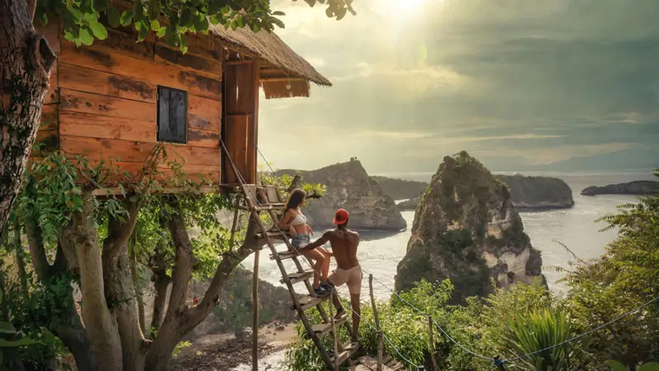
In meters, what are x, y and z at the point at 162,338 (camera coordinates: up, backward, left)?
(-3.44, -9.84, 3.76)

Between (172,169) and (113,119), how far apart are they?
1.29 m

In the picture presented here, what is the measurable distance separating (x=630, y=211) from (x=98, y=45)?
1108 cm

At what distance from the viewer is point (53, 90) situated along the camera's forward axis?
6.36m

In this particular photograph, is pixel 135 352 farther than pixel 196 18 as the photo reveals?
Yes

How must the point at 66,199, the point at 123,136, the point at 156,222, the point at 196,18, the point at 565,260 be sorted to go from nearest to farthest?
the point at 196,18
the point at 66,199
the point at 123,136
the point at 156,222
the point at 565,260

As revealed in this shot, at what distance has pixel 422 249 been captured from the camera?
43.7 m

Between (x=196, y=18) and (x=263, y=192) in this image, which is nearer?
(x=196, y=18)

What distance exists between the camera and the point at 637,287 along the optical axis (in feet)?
25.1

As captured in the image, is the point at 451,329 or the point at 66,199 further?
the point at 451,329

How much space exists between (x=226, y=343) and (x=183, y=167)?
67.8ft

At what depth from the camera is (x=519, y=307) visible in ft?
30.8

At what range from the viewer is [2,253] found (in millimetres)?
8234

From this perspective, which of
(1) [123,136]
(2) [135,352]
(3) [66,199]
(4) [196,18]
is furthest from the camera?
(2) [135,352]

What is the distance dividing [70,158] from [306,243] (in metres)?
4.11

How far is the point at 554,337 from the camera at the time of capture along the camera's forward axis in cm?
688

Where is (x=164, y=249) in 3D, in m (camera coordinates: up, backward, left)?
(-1.58, -10.84, 4.10)

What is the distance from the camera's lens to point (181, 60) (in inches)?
318

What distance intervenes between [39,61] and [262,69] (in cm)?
855

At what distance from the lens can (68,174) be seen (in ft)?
19.3

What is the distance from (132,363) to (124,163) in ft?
15.0

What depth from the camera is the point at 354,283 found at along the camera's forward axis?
738 cm

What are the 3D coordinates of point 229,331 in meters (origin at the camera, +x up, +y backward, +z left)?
(-9.48, -28.48, 6.53)
